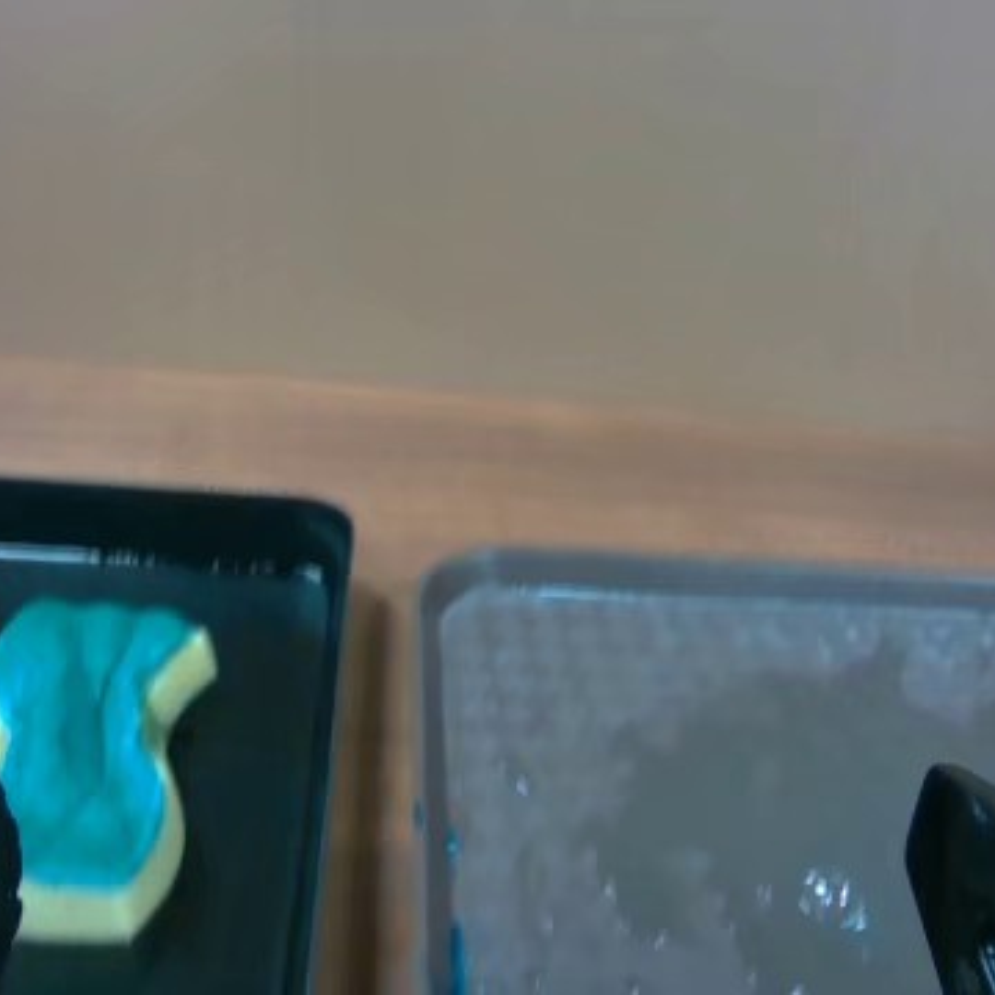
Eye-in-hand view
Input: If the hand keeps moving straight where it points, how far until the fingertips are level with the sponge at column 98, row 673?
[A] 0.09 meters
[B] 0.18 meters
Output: [B] 0.18 meters
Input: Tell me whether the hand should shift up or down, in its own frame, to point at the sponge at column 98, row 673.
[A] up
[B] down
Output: [B] down
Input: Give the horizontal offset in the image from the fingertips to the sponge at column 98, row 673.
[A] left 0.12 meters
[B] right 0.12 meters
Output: [A] left 0.12 meters
